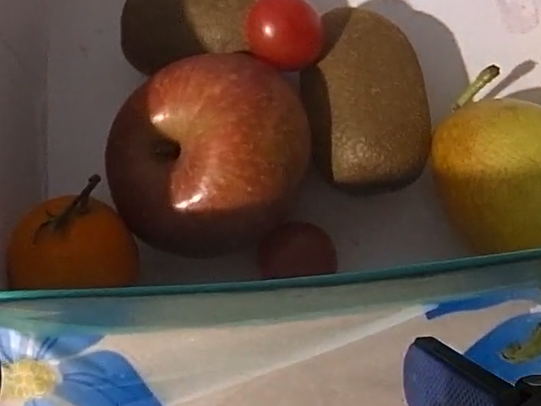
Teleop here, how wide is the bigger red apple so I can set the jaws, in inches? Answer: 2.5 inches.
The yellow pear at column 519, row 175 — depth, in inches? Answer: 6.8 inches.
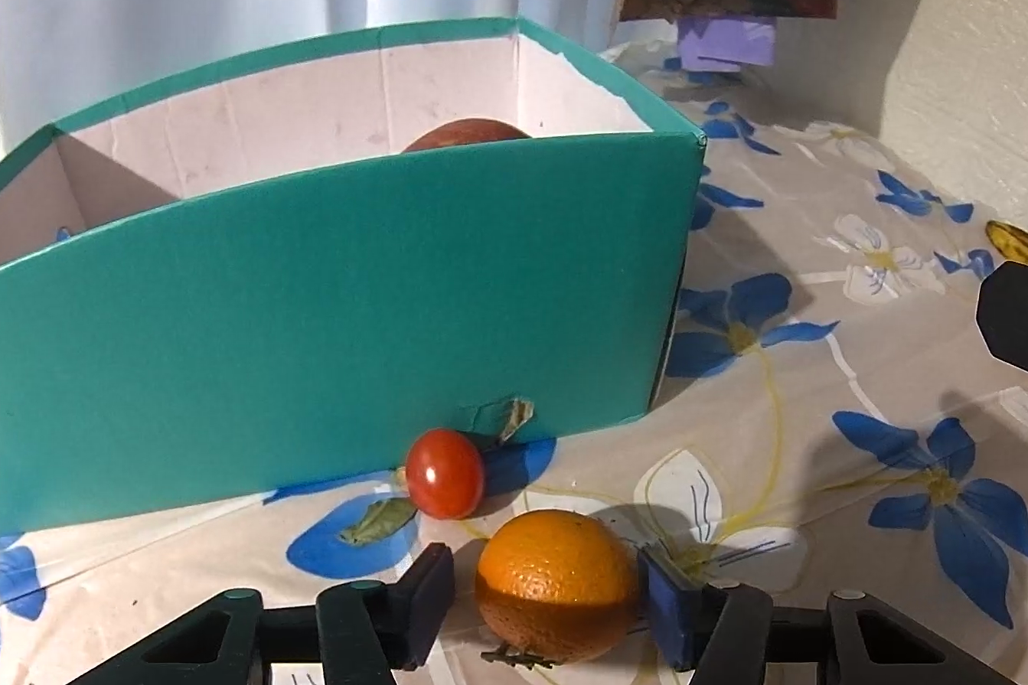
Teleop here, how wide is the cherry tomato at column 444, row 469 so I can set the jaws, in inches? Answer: 0.9 inches.
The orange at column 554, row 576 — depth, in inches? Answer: 5.0 inches.
